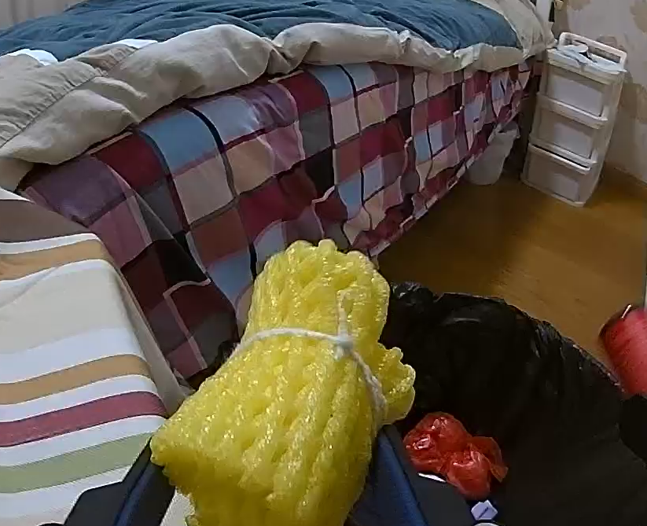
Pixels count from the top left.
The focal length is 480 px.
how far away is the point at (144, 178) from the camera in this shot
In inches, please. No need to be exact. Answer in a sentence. It's 16 in away.
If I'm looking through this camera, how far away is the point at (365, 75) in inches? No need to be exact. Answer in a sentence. The point at (365, 75) sits about 26 in away.
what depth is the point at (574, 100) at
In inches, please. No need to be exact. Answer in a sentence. It's about 55 in away.
